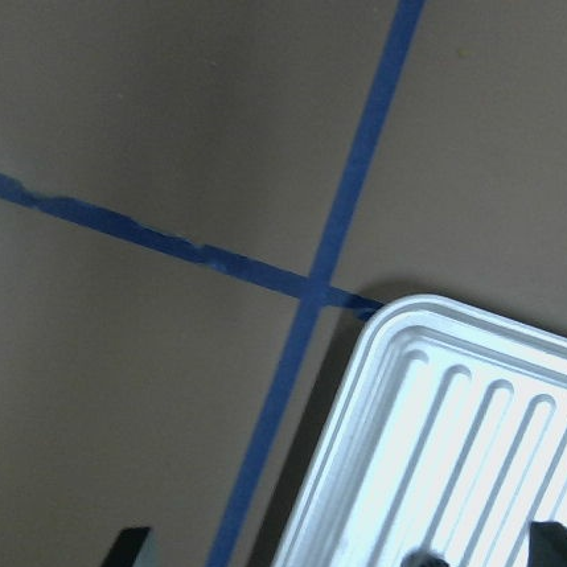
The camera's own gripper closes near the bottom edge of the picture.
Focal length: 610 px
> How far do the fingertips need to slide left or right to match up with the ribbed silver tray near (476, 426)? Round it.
Right by 7 cm.
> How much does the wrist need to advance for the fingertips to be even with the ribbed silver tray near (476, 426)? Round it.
11 cm.
